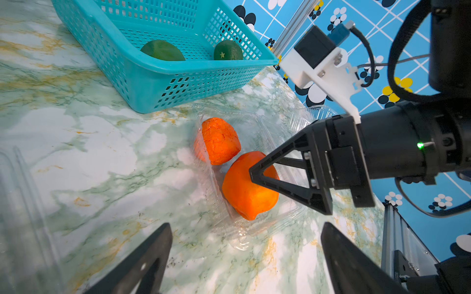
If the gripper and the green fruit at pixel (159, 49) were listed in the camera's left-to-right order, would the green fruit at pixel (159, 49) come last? No.
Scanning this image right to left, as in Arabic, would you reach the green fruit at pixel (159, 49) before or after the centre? After.
